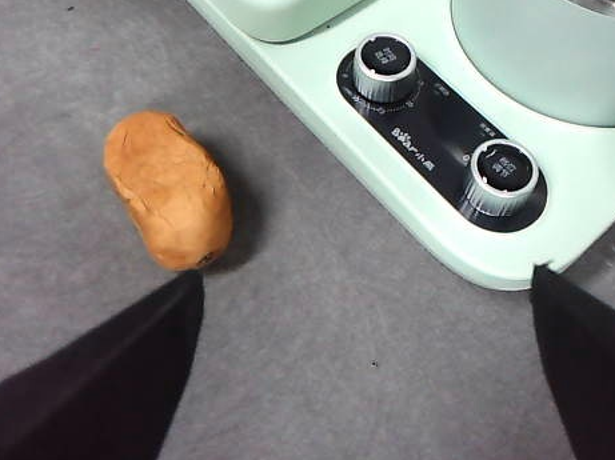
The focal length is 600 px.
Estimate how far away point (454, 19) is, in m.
0.353
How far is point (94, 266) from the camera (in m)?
0.326
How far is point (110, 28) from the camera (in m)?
0.412
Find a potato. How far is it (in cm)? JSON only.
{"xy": [171, 184], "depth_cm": 30.4}
